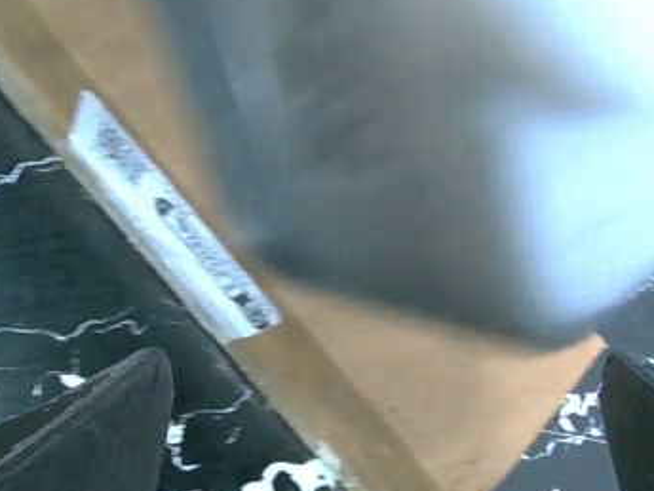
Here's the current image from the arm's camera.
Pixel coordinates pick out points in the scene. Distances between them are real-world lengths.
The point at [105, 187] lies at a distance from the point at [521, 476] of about 19 centimeters.
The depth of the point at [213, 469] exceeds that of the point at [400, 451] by 5 centimeters.
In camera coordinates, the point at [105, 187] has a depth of 23 centimeters.
